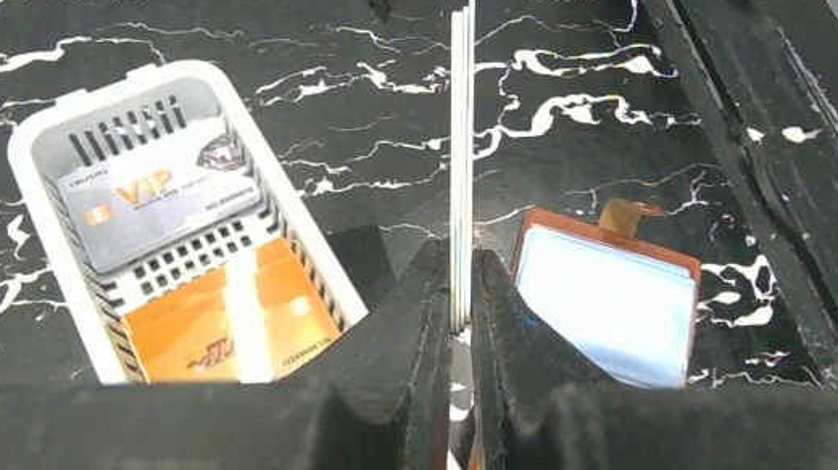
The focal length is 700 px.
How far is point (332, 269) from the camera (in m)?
0.322
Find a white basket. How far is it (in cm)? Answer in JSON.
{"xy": [110, 118], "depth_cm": 35.4}
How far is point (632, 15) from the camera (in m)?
0.488
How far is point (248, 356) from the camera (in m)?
0.325
